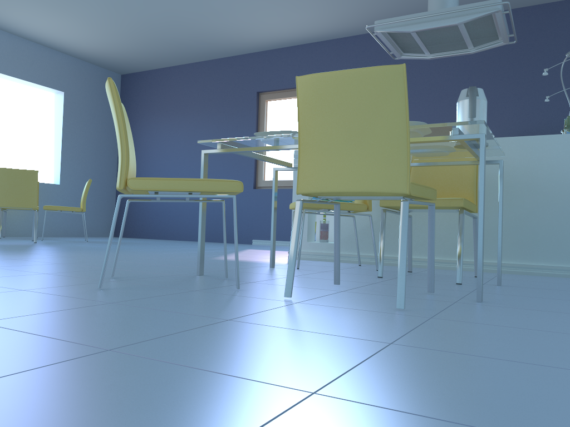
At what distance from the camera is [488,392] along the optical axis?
69 centimetres

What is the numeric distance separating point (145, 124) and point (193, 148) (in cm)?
101

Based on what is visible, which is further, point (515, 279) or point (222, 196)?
point (515, 279)

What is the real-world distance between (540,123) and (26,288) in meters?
4.74

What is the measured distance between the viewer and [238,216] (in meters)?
6.44

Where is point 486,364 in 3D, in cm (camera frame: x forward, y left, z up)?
(84, -34, -26)

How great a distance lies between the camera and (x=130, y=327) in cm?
103

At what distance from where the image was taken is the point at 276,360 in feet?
2.68

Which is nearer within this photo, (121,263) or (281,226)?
(121,263)

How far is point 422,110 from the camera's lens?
5.34 metres

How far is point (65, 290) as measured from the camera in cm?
156

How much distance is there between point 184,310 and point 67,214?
6175 mm

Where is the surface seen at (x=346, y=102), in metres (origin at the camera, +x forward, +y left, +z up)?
(1.48, -0.18, 0.33)

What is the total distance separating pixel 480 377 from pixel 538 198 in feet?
7.77

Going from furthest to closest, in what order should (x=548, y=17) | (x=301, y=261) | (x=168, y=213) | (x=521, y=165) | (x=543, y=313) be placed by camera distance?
1. (x=168, y=213)
2. (x=548, y=17)
3. (x=301, y=261)
4. (x=521, y=165)
5. (x=543, y=313)

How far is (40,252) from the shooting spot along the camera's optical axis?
11.1 ft

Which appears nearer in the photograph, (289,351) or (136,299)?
(289,351)

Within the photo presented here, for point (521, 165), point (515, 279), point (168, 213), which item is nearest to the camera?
point (515, 279)

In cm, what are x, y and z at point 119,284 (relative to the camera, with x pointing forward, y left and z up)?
(174, 58, -25)

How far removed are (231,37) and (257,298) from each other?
506cm

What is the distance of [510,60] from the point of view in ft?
16.2

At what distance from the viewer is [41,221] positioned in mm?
6459

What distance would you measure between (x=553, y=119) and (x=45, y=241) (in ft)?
17.4
